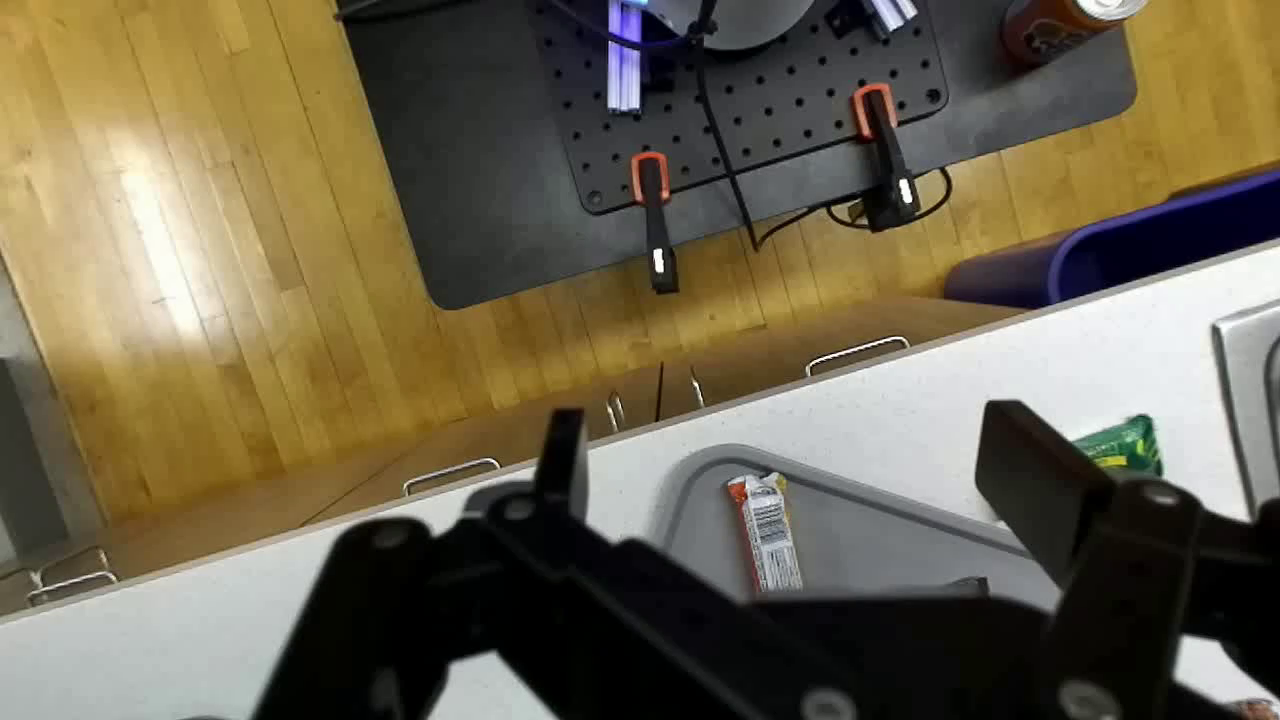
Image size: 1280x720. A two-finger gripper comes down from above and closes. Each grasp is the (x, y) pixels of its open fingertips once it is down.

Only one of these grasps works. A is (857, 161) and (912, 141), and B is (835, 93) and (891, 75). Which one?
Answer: A

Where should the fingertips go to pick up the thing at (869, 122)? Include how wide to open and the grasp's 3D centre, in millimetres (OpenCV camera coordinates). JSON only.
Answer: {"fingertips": [[862, 156], [908, 147]], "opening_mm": 37, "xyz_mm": [192, -160, 586]}

